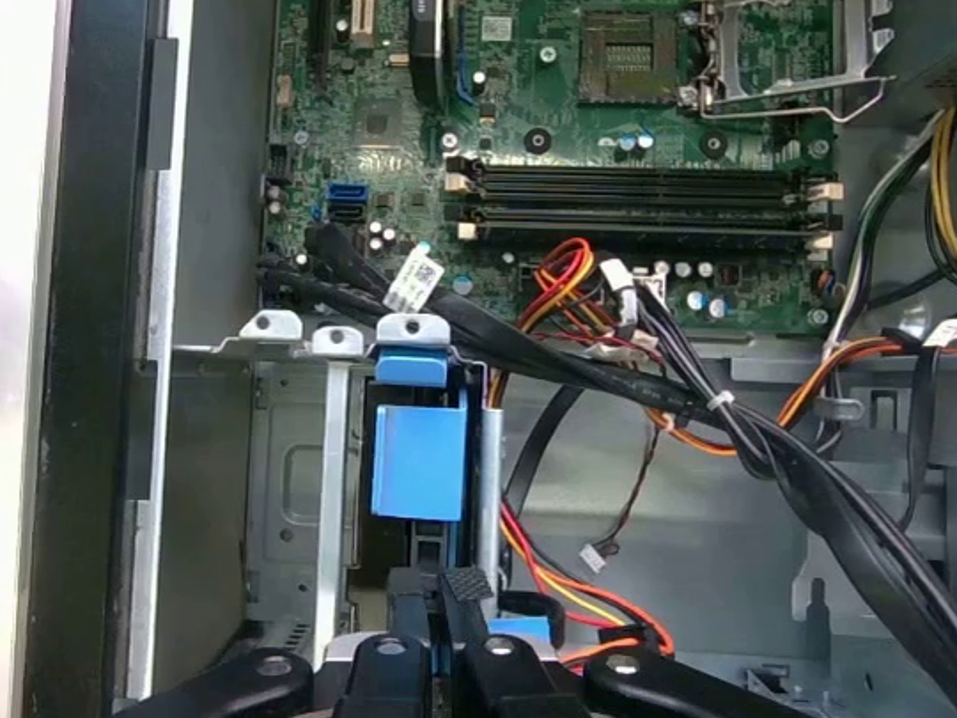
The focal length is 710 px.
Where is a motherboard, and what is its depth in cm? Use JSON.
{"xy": [491, 61], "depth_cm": 31.2}
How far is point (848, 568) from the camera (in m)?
0.192
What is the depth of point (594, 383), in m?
0.249
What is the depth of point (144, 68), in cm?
16.0
